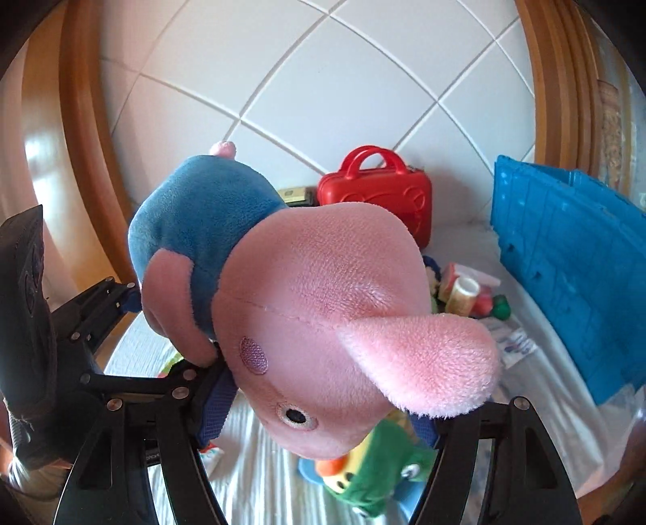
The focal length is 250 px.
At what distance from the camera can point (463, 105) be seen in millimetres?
541

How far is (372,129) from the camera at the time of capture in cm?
59.9

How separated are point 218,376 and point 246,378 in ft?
0.04

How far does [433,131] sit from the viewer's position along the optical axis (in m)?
0.60

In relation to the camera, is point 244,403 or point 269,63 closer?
point 244,403

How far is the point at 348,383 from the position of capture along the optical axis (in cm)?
7.0

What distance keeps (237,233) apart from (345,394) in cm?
6.6

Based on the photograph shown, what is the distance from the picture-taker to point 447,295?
16.99 inches

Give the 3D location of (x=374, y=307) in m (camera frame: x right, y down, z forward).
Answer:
(0.015, 0.009, 0.066)

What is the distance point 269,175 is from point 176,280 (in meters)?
0.65

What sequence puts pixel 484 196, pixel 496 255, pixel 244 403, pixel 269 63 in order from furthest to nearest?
pixel 484 196, pixel 496 255, pixel 269 63, pixel 244 403

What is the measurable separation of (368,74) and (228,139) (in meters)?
0.43

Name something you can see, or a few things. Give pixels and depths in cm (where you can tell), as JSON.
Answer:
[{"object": "crate", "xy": [565, 263]}, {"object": "plush pig", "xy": [323, 323], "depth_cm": 6.8}, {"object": "bed", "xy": [263, 477], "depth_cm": 25.9}, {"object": "toy case", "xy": [380, 198], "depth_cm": 54.3}]

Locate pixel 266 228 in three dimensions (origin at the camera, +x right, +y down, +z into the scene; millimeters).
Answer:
(-18, -16, 84)

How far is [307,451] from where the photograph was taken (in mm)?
93

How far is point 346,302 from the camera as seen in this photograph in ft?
0.22

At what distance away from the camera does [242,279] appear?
0.08 metres

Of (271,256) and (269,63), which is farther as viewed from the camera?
(269,63)
